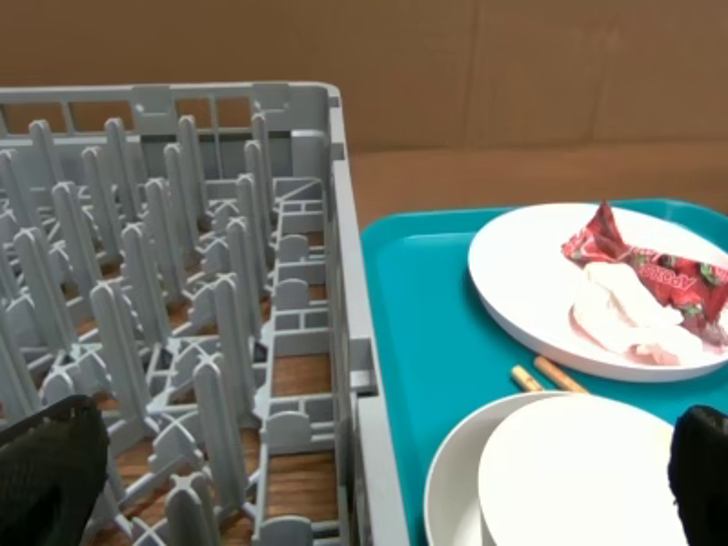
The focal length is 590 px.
- In the direction the fingers point, how far is the plate near <525, 275> ahead of the jaws?
[A] 15 cm
[B] 52 cm
[C] 28 cm
[D] 8 cm
- C
- lateral offset of the dish rack near <137, 283> from the gripper fingers?
[A] left by 14 cm
[B] right by 14 cm
- A
- Horizontal alignment with the plate near <525, 275> requires moving which way, left or right?
[A] left
[B] right
- B
- How far should the end effector advance along its axis to be level with the dish rack near <137, 283>?
[A] 11 cm
[B] 4 cm
[C] 7 cm
[D] 20 cm
- D
